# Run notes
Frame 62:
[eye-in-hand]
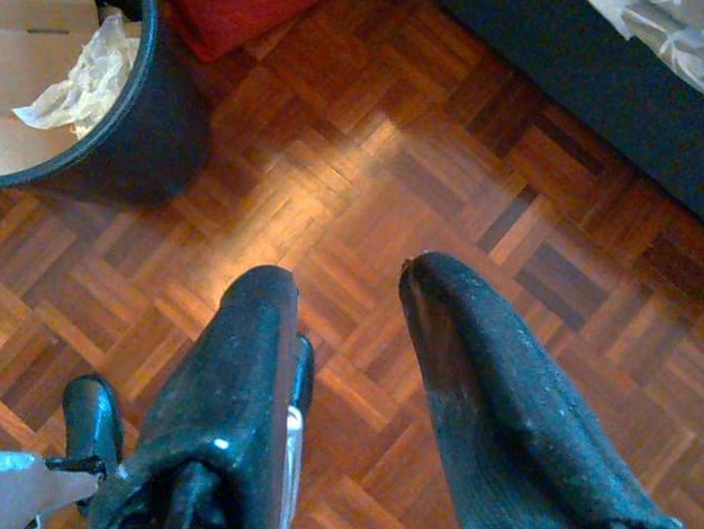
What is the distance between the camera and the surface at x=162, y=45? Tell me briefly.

Depth: 41.0 centimetres.

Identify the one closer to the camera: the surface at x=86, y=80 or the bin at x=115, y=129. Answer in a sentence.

The bin at x=115, y=129 is nearer the lens.

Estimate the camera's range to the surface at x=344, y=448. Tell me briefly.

66.0 centimetres or so.

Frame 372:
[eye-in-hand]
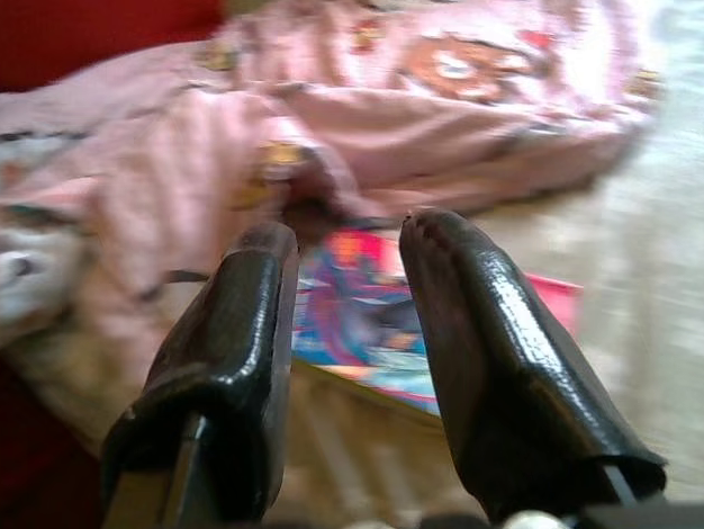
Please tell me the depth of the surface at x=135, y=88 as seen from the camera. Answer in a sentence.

Its depth is about 58.8 centimetres.

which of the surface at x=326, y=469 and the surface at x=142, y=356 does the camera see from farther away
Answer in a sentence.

The surface at x=142, y=356 is the farther one.

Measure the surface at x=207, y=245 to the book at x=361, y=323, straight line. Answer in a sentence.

That's roughly 14.6 centimetres.

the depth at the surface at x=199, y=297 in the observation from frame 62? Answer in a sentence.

I'd estimate 66.4 centimetres.

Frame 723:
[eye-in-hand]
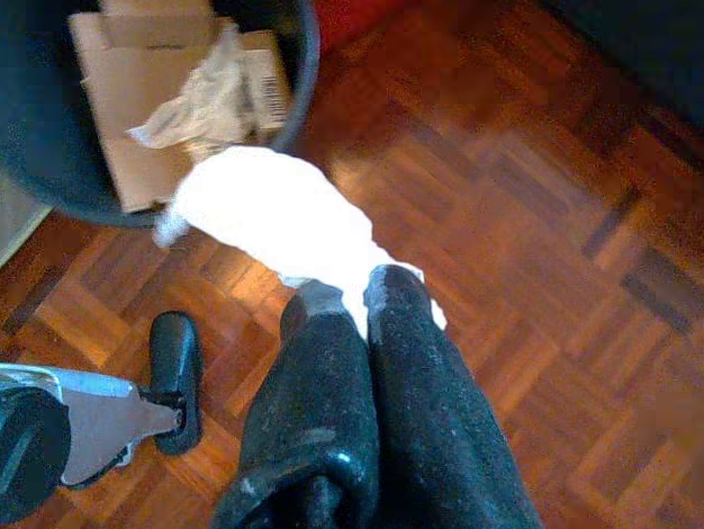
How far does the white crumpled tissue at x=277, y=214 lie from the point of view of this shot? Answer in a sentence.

The white crumpled tissue at x=277, y=214 sits about 8.5 centimetres away.

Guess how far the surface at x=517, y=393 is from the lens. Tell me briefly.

Looks like 67.8 centimetres.

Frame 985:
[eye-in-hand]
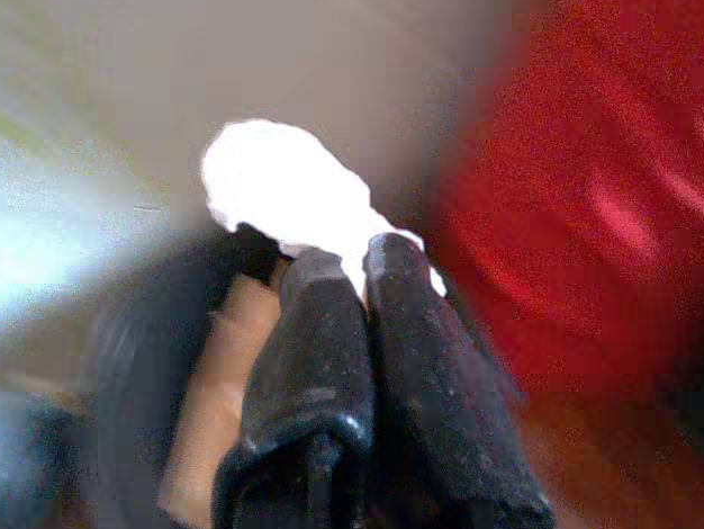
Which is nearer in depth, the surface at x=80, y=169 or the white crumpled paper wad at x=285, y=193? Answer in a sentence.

The white crumpled paper wad at x=285, y=193 is nearer.

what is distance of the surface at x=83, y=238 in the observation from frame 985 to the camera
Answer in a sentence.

It's 31.4 centimetres away.

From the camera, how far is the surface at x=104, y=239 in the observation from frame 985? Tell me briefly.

Looks like 32.1 centimetres.

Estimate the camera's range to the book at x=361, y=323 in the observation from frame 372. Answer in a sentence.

The depth is 33.0 centimetres.

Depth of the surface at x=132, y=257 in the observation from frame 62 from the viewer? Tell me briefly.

66.5 centimetres or so.

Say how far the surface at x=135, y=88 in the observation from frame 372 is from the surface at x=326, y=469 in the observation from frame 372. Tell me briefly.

54.3 centimetres

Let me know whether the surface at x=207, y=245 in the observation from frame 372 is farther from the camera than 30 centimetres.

Yes

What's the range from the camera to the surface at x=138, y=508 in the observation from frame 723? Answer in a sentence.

The depth is 65.7 centimetres.

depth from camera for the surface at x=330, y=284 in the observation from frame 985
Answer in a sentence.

The depth is 7.3 centimetres.

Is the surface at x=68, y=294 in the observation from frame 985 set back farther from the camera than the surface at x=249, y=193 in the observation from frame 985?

Yes

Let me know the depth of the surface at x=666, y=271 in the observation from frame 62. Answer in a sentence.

It's about 69.1 centimetres away.

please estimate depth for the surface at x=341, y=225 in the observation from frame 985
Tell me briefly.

Roughly 9.4 centimetres.

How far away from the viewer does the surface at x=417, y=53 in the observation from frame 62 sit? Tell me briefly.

Approximately 67.4 centimetres.

